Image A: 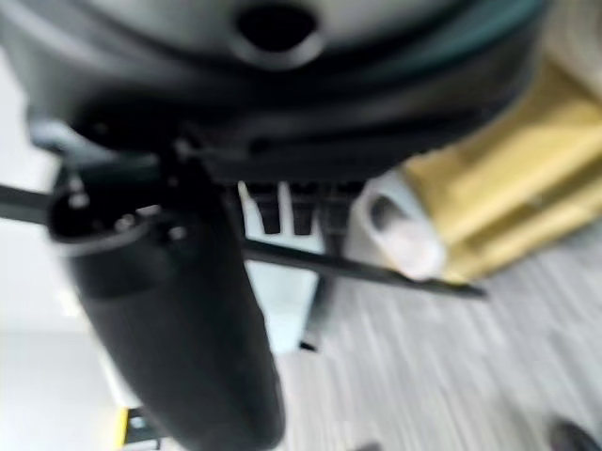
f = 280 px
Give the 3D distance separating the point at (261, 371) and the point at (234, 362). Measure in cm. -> 1.1 centimetres
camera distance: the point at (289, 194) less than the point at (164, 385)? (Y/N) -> N
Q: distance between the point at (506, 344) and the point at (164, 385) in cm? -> 81.1 centimetres
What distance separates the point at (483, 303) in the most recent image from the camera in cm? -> 71.2 centimetres
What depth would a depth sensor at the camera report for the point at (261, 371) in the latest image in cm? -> 7.8 centimetres
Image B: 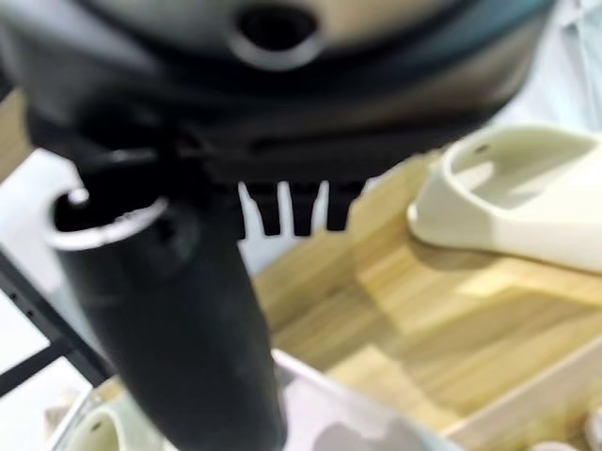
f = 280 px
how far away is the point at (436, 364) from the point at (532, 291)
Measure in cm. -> 7.6 centimetres
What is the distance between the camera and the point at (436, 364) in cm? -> 19.1 centimetres
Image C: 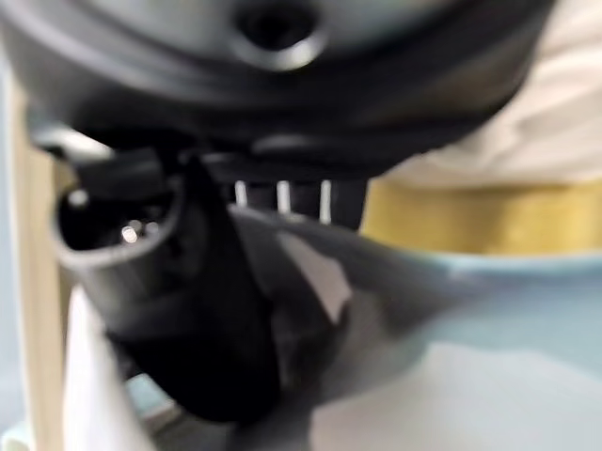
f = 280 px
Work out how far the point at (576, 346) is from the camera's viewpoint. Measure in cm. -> 8.8 centimetres
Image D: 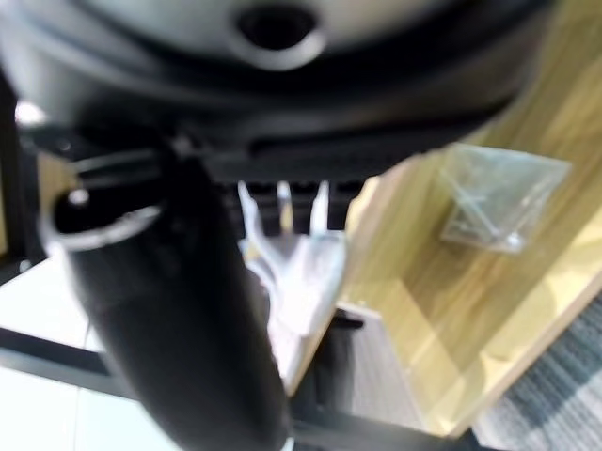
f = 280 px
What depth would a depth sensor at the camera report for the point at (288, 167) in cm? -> 6.2 centimetres
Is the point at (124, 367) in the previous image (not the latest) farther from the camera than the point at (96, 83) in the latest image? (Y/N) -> Y
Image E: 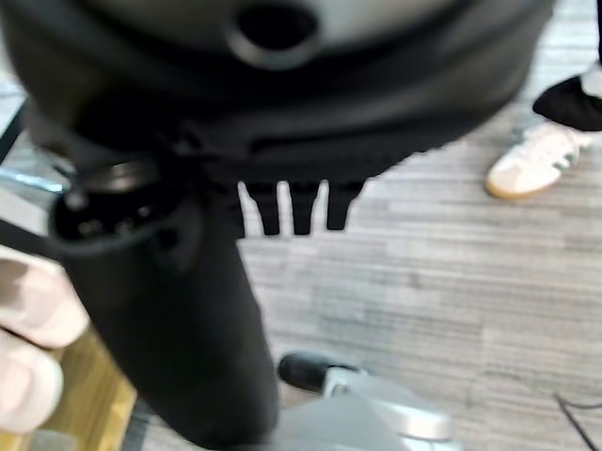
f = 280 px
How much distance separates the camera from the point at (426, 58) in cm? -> 4.5 centimetres
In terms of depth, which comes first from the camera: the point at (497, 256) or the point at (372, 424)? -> the point at (372, 424)
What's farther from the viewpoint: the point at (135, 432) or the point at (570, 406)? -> the point at (135, 432)
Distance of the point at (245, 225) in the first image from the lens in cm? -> 16.4 centimetres
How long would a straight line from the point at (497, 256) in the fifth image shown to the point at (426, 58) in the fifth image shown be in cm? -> 64.1 centimetres
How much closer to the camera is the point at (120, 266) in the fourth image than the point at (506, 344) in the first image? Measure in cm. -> 60.6 centimetres
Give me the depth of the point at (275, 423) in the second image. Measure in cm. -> 8.9 centimetres
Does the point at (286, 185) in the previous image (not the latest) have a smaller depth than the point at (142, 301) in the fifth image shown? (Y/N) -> N
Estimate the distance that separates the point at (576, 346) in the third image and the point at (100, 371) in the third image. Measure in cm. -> 13.3 centimetres
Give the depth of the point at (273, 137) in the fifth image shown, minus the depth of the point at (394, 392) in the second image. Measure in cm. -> -14.4 centimetres
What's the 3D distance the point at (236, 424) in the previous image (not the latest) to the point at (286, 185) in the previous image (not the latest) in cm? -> 9.2 centimetres
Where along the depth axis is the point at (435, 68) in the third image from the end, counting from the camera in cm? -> 5.0 centimetres
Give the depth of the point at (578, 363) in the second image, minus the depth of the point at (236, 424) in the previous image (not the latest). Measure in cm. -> 6.5 centimetres
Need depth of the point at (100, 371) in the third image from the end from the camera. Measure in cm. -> 6.2 centimetres
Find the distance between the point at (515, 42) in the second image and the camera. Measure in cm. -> 4.4 centimetres
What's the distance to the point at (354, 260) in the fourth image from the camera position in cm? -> 18.9 centimetres
